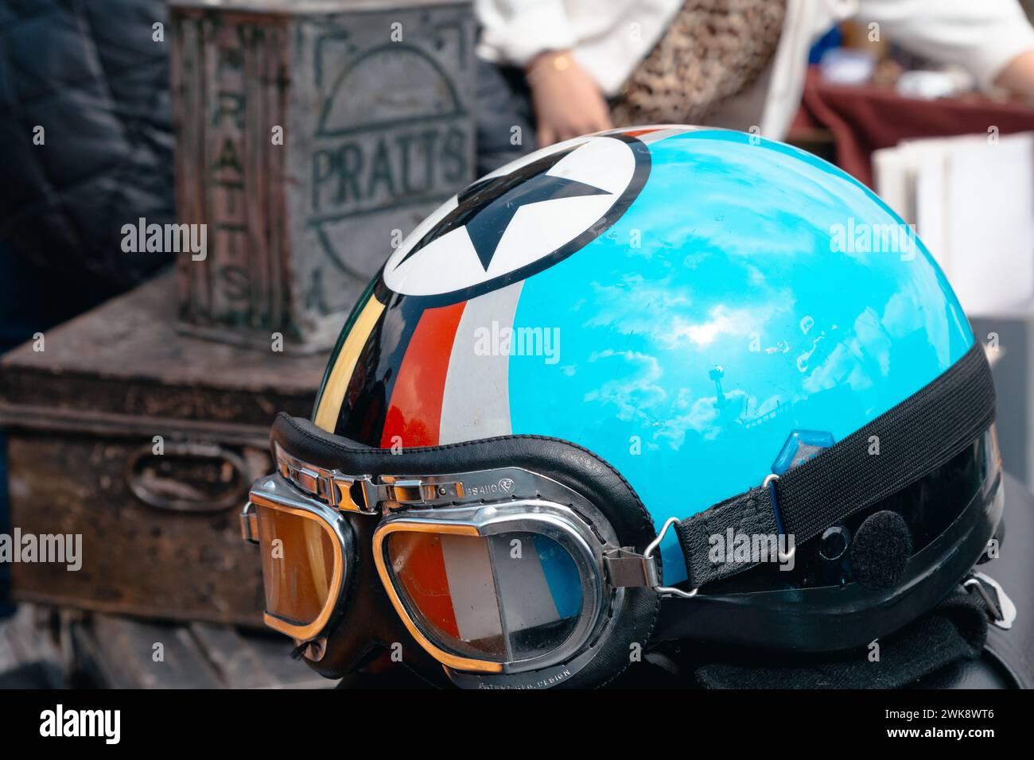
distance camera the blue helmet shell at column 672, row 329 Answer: 660 mm
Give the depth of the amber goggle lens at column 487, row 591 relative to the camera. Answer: 661 mm
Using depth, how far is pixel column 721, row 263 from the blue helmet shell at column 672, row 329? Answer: 35 mm
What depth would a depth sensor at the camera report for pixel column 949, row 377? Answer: 702 mm
